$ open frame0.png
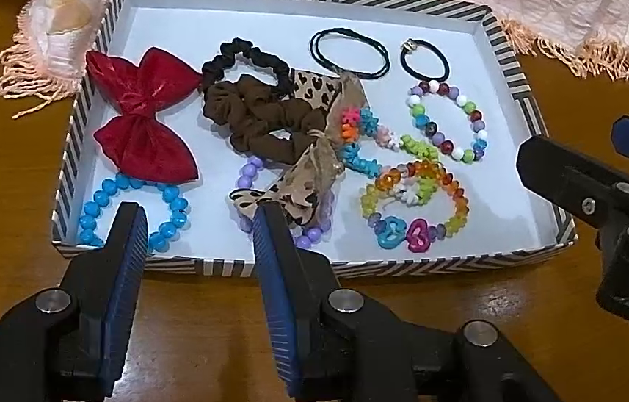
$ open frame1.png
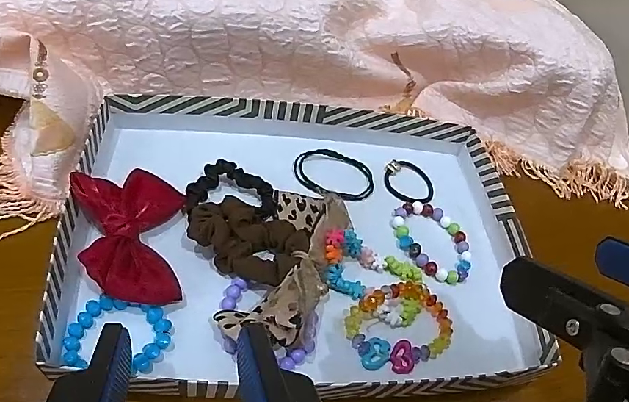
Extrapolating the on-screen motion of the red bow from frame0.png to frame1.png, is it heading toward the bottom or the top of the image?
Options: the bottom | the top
the bottom
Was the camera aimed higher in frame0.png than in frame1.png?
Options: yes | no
no
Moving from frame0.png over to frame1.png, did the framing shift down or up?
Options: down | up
up
